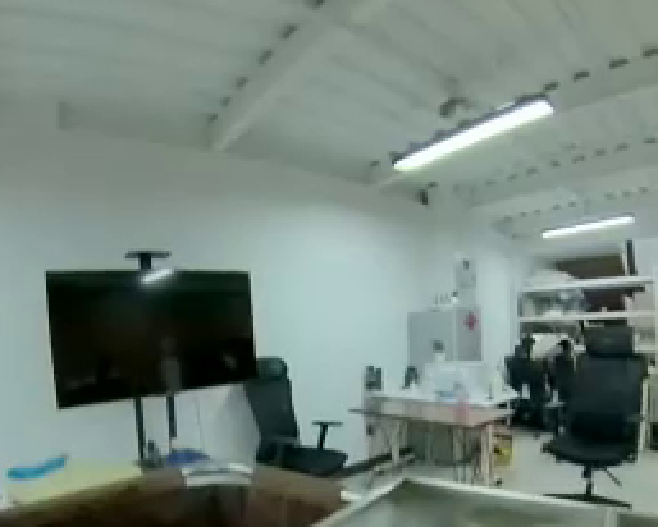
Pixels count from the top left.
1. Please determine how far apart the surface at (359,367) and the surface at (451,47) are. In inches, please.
Around 104.6 inches
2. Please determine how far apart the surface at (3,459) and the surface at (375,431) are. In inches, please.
Around 128.7 inches
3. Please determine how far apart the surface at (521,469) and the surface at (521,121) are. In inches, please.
Around 123.6 inches
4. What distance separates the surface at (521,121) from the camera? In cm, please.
Around 250.1 centimetres
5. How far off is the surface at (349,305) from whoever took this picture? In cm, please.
Around 373.2 centimetres
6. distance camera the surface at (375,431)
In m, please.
Around 3.656 metres
